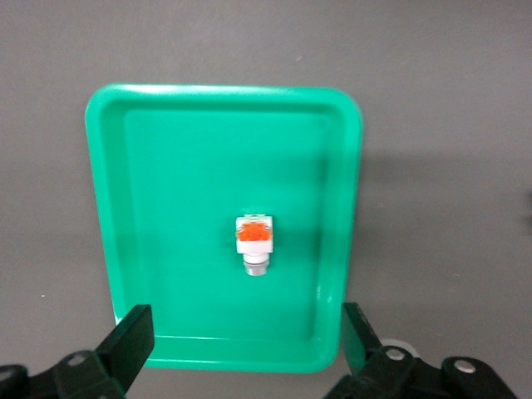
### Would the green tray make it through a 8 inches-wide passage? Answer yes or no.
no

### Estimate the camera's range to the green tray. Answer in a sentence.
Seen from the camera, the green tray lies at a depth of 13.4 inches.

